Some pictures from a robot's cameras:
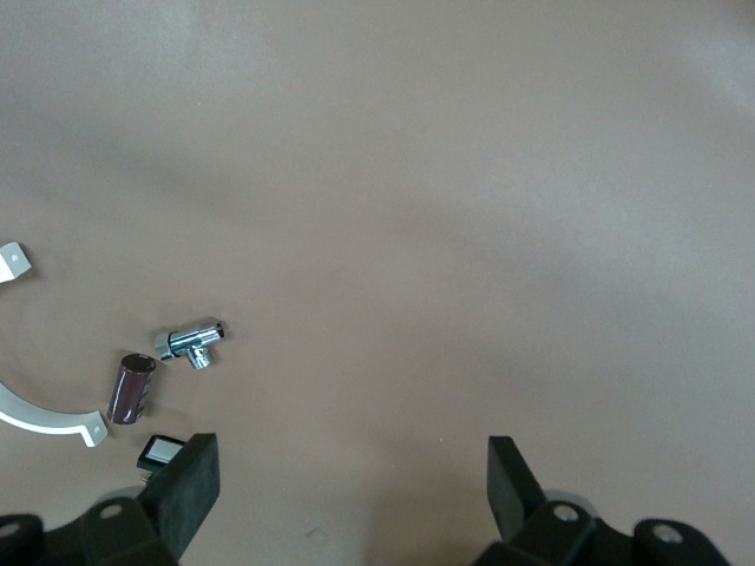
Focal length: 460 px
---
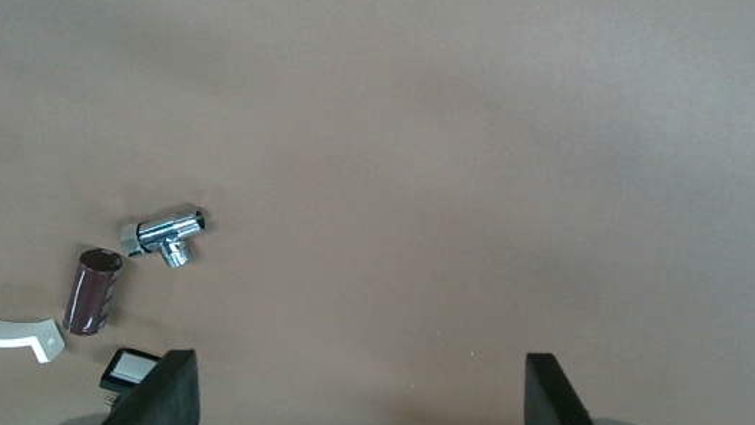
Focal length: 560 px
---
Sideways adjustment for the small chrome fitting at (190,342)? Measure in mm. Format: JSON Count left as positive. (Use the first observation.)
{"left_mm": 161}
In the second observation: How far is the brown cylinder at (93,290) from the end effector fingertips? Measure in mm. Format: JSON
{"value_mm": 328}
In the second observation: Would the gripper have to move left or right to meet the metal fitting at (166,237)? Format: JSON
{"value": "left"}
